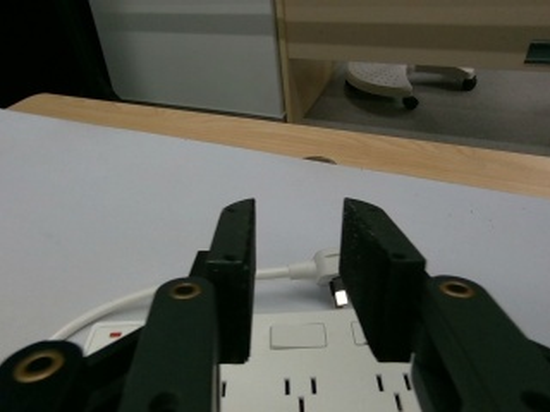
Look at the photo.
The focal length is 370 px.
How far into the scene is point (213, 69), counting from the camera in centimetres?
=> I'd estimate 150 centimeters.
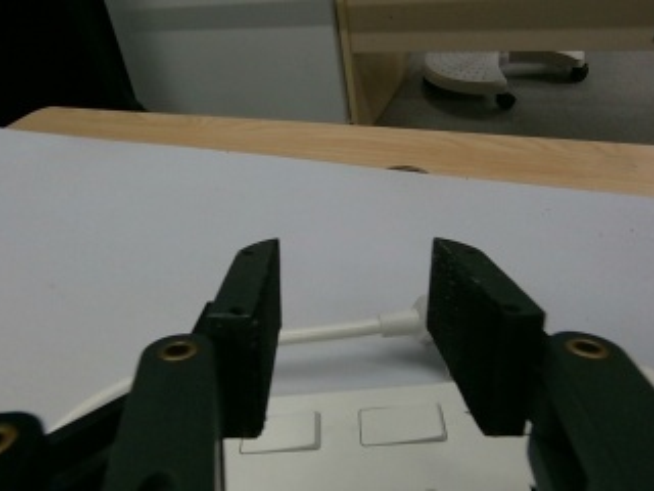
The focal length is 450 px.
How far into the scene is point (362, 64), counting from the camera in centimetres?
=> I'd estimate 144 centimeters.
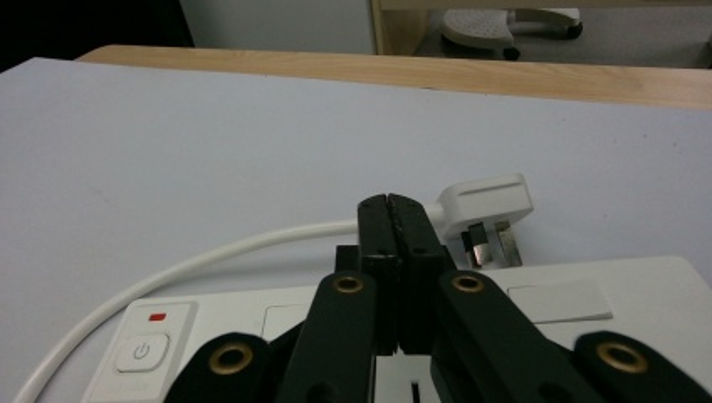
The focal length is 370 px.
How far into the scene is point (115, 385), counting from the camera in centimetres?
=> I'd estimate 12 centimeters.
